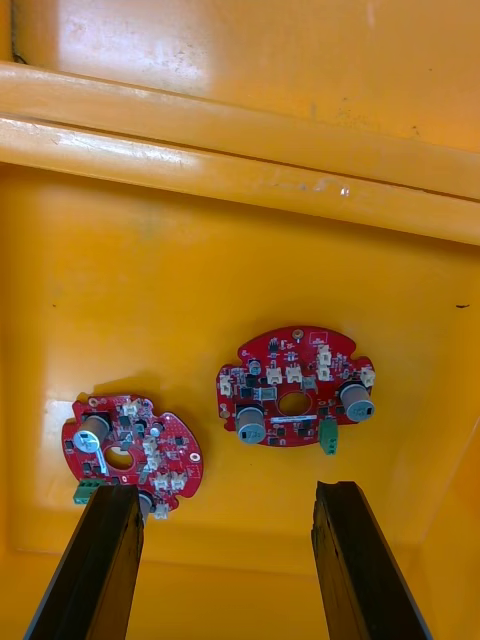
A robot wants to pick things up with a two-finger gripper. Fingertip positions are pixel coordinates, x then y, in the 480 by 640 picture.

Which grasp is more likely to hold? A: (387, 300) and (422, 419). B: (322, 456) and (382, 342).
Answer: B

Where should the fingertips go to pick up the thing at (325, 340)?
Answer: [[339, 305], [365, 428]]

